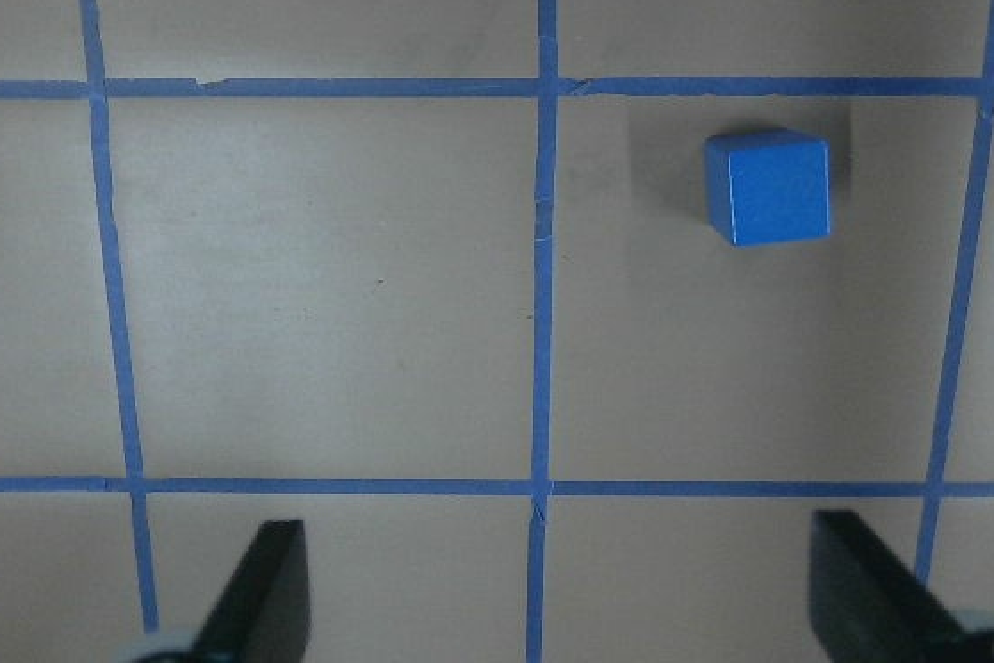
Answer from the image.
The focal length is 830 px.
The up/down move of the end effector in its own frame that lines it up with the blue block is 58 mm up.
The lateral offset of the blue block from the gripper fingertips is 123 mm right.
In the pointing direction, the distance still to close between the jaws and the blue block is 259 mm.
